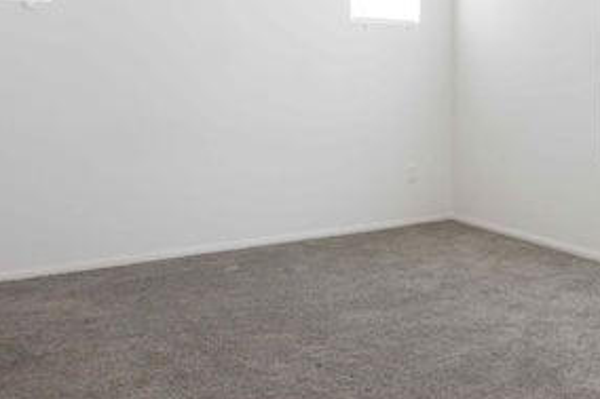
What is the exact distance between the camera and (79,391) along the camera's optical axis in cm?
292

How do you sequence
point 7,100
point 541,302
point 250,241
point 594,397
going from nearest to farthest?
point 594,397
point 541,302
point 7,100
point 250,241

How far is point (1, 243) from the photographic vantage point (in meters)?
4.54

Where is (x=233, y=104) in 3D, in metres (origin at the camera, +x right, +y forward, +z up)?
(-0.43, 5.15, 0.64)

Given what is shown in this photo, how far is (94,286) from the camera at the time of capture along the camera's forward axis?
438 centimetres

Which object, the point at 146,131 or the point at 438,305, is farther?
the point at 146,131

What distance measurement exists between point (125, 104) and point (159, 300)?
1.38 m

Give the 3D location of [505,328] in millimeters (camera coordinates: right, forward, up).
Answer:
(955, 3424, -596)

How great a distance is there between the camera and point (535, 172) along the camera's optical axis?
512cm

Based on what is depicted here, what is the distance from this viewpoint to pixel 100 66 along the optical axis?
15.4 ft

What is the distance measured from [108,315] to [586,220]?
2.91m

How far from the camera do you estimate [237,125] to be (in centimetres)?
518

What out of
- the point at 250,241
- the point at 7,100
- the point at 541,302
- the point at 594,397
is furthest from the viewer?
the point at 250,241

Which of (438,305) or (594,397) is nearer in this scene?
(594,397)

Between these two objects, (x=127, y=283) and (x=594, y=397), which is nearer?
(x=594, y=397)

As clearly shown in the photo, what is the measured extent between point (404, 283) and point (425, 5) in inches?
102

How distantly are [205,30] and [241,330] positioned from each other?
2267 mm

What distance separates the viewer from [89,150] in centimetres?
472

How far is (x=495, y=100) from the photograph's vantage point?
5.50m

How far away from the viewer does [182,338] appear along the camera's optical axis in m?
3.46

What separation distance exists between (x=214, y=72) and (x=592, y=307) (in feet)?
9.27

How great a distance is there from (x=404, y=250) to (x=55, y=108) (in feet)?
7.62

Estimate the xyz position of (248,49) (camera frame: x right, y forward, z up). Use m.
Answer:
(-0.34, 5.16, 1.02)
